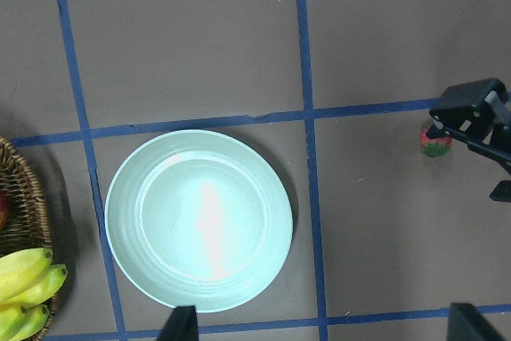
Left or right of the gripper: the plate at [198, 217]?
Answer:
Left
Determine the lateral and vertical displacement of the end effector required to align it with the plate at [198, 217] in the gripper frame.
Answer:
Left 12.0 centimeters, then down 2.9 centimeters
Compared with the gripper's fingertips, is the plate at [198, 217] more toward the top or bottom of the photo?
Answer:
Top
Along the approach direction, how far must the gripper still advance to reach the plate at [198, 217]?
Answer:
29.4 centimeters
